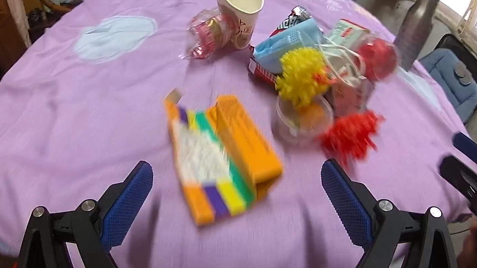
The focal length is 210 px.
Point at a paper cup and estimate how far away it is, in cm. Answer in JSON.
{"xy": [240, 11], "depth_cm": 21.4}
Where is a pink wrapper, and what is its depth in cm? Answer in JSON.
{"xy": [208, 36], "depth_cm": 23.0}
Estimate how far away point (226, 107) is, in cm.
17.8
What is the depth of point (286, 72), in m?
0.164
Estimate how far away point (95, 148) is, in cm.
15.1
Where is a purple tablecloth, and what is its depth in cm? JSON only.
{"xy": [71, 106], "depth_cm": 17.7}
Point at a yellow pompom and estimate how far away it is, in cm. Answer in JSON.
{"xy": [301, 76], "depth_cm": 15.4}
